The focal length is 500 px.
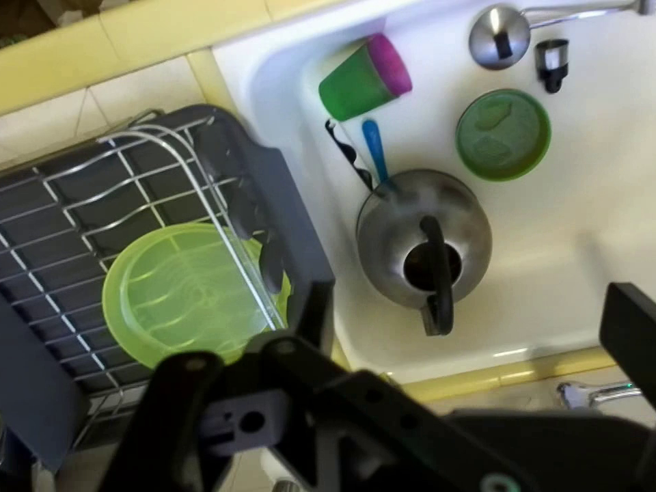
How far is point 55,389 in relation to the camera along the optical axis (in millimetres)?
630

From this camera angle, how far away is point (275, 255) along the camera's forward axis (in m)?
0.519

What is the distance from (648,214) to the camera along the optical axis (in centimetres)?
68.8

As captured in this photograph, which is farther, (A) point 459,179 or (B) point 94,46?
(A) point 459,179

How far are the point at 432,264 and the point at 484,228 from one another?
120 millimetres

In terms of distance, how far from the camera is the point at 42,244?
1.785ft

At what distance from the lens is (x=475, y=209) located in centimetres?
65.1

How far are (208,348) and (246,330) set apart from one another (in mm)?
45

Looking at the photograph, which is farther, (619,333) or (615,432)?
(619,333)

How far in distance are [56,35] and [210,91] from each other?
0.142m

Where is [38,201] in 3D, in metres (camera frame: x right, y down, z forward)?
(-0.279, -0.043, 0.513)

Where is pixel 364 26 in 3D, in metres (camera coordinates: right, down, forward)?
(0.043, -0.253, 0.577)

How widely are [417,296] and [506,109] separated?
267 mm

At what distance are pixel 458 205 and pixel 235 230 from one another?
31.4 cm

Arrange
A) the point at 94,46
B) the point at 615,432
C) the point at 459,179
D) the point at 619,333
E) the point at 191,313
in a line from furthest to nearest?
the point at 459,179 > the point at 191,313 > the point at 94,46 > the point at 619,333 > the point at 615,432

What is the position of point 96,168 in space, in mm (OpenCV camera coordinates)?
(-214, -72, 488)

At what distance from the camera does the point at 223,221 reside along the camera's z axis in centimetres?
45.3

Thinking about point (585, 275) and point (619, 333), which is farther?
point (585, 275)

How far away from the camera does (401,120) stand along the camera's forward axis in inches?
25.91

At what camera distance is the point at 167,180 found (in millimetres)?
498

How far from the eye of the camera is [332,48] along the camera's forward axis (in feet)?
1.986

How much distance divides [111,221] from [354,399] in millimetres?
488

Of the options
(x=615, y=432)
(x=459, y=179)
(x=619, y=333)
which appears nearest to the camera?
(x=615, y=432)
